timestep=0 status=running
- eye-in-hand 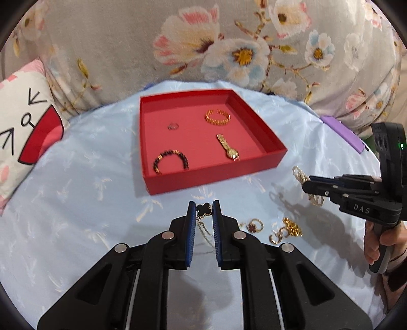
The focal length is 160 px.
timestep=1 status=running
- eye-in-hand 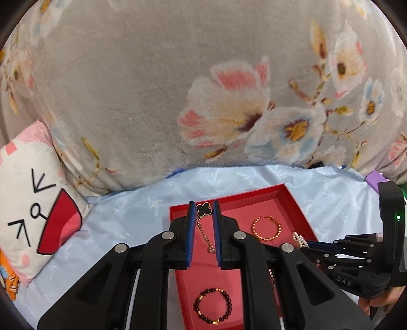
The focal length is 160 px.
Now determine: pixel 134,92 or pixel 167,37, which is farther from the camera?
Pixel 134,92
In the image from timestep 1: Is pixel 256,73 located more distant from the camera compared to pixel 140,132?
No
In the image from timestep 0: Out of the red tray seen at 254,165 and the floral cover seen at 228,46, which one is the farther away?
The floral cover
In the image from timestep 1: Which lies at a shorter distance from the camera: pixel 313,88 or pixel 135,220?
Pixel 313,88
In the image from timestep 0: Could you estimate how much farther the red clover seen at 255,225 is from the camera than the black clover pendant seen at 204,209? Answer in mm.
Around 60 millimeters
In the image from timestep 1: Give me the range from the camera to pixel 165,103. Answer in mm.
Around 255 millimeters
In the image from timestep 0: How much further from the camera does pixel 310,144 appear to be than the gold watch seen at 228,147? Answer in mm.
Around 57 millimeters
